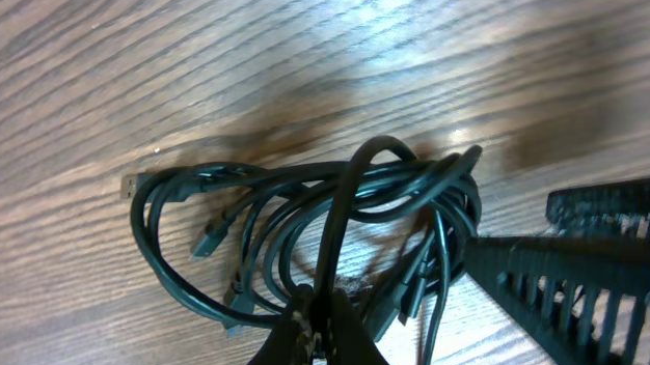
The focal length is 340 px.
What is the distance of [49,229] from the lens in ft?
0.575

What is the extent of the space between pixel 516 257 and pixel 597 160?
0.107 metres

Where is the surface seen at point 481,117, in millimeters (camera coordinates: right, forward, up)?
(74, 160, 31)

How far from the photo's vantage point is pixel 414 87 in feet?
0.510

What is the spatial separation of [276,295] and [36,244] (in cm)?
13.1

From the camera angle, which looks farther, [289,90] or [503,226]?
[503,226]

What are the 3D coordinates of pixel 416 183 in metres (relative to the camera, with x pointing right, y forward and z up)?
(0.037, 0.137, 0.000)

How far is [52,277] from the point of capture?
0.184 m

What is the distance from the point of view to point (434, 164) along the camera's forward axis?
139 mm

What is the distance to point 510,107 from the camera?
0.158 meters

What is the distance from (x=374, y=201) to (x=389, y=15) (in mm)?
81

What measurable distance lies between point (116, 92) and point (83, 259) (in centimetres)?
9.3

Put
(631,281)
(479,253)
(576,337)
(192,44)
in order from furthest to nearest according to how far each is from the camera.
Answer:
(192,44) → (479,253) → (576,337) → (631,281)

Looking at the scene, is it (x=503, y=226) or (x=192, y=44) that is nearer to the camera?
(x=192, y=44)

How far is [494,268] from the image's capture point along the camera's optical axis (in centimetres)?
11.0

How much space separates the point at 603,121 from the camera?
16.1 cm

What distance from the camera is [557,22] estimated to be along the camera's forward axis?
0.483 ft

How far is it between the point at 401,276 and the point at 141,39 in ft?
0.542

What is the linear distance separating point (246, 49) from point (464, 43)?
0.097 m

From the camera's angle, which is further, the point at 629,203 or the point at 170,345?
the point at 170,345

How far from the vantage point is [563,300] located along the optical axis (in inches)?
3.66

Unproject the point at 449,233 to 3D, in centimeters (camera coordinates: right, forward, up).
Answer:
(5.9, 15.8, -2.4)

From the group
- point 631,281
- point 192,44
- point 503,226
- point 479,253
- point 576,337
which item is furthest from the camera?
point 503,226
